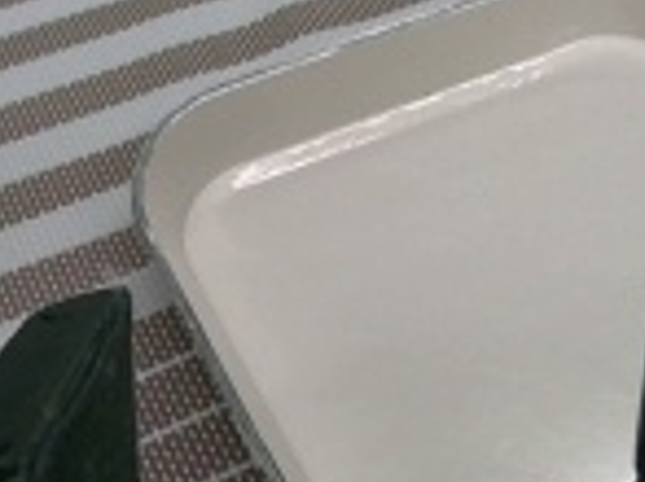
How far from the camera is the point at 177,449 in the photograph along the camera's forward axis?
0.560ft

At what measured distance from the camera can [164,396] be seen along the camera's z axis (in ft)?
0.580

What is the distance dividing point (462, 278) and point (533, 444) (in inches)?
1.52

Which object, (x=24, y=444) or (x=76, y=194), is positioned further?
(x=76, y=194)

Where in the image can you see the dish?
(590, 348)

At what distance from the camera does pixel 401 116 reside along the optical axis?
0.222m

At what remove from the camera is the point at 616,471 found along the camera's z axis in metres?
0.172

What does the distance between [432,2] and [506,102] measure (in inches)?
1.58

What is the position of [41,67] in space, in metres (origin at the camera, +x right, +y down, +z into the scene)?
(-0.067, -0.041, 0.228)

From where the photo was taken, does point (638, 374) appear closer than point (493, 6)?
Yes

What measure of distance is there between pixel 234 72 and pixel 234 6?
0.078ft

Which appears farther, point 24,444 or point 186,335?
point 186,335

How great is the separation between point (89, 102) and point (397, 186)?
0.074 metres

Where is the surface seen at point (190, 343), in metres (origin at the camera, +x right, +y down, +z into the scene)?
(-0.026, 0.020, 0.184)

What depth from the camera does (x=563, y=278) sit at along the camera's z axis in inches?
7.80

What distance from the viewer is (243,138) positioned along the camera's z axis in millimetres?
207

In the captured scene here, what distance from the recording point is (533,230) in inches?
8.08

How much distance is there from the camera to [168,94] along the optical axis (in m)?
0.225
